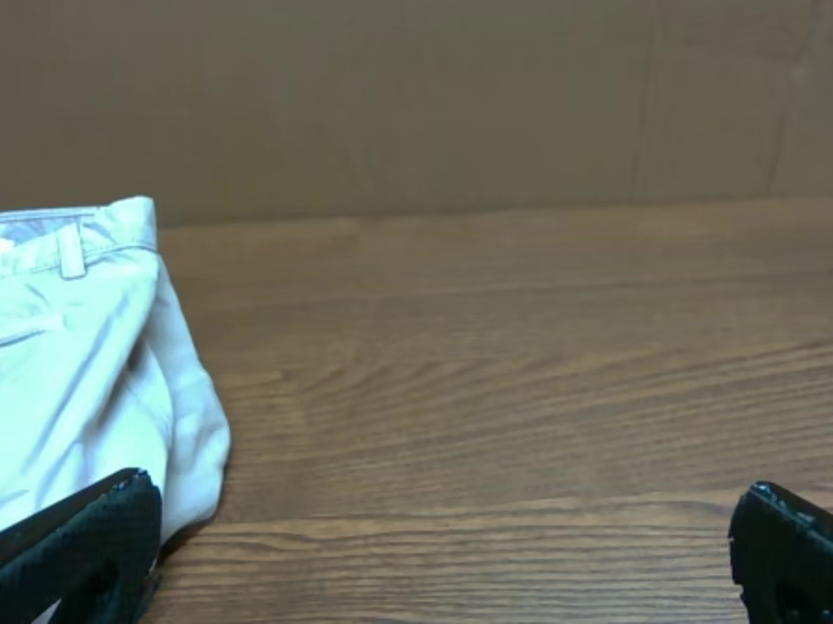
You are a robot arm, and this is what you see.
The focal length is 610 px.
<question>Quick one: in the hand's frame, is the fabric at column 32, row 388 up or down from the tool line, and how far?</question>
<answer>Down by 8.5 cm.</answer>
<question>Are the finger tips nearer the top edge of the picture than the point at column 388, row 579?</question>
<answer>Yes.</answer>
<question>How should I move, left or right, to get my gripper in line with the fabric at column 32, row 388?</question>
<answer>Left.</answer>
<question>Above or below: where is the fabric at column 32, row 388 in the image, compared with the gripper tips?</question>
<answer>Above.</answer>
